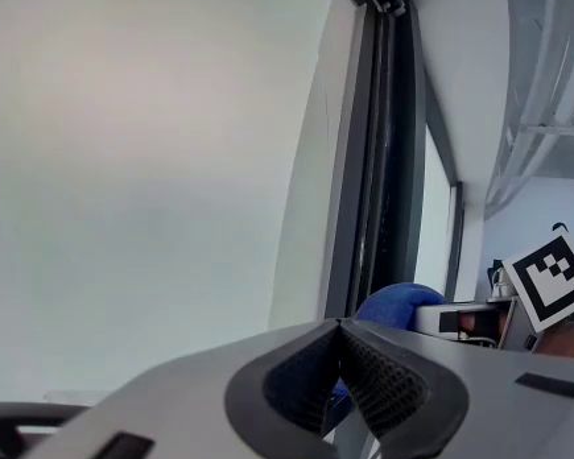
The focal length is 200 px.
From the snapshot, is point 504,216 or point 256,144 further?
point 504,216

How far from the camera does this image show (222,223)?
0.185 m

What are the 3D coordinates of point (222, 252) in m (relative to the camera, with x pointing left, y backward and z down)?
(0.060, -0.189, 0.021)

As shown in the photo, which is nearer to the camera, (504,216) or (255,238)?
(255,238)

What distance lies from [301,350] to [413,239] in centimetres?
23.4

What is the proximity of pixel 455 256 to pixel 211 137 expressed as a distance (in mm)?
2037

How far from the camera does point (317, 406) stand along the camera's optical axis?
0.267 ft

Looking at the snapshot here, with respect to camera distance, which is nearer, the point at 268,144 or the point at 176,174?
the point at 176,174

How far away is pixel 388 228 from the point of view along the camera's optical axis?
239 millimetres

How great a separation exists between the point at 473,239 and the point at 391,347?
2809mm

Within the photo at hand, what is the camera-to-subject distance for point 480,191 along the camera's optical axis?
1420mm

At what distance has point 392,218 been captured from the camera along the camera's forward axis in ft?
0.780

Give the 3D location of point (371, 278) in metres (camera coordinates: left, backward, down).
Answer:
(-0.104, -0.232, 0.064)

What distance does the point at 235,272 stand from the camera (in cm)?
19.8

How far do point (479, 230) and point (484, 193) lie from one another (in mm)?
603

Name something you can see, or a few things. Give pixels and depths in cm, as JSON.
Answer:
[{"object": "cloth", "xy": [399, 302], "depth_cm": 16.4}]

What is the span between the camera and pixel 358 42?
26.0cm

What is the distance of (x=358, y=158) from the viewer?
0.257 metres
